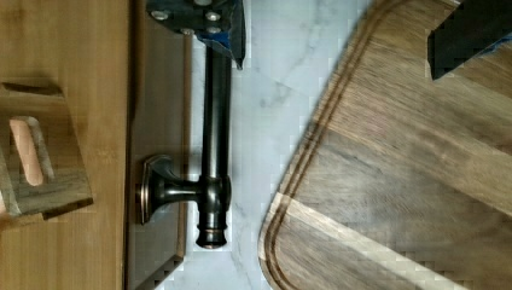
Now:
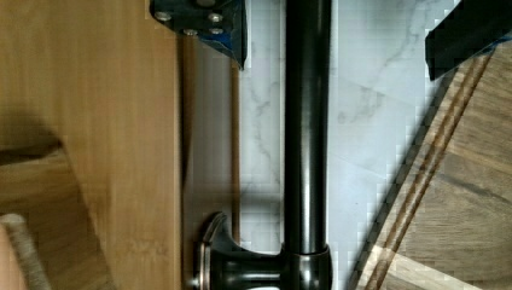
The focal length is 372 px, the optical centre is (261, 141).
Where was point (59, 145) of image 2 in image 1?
[60, 92]
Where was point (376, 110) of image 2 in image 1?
[285, 99]
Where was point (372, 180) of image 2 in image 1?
[281, 148]
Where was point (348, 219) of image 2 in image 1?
[263, 176]
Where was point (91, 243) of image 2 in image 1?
[73, 148]
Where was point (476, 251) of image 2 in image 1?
[346, 200]
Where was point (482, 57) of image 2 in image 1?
[350, 64]
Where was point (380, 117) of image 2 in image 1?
[288, 104]
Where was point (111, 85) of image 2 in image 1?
[92, 59]
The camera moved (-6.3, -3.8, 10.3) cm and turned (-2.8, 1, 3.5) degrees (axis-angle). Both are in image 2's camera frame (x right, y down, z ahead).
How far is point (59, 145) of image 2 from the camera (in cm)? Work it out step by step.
Same point in image 1: (60, 92)
Lens distortion: small
Corrected for the turn = (60, 92) rotated by (2.8, -1, -3.5) degrees = (47, 86)
Parallax in y = 86 - 145 = -59 px
Pixels from centre = 86 - 141 = -55 px
Depth = (focal length * move down - pixels from centre * move ahead) / parallax = (372 * (-3.8) - (-55) * 10.3) / (-59) = (-1413.6 - (-566.5)) / (-59) = -847.1 / (-59) = 14.4 cm
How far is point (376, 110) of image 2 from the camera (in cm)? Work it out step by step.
Same point in image 1: (285, 99)
Lens distortion: small
Corrected for the turn = (285, 99) rotated by (2.8, -1, -3.5) degrees = (275, 79)
Parallax in x = 275 - 376 = -101 px
Pixels from centre = 275 - 261 = 14 px
Depth = (focal length * move right - pixels from centre * move ahead) / parallax = (372 * (-6.3) - 14 * 10.3) / (-101) = (-2343.6 - 144.2) / (-101) = -2487.8 / (-101) = 24.6 cm
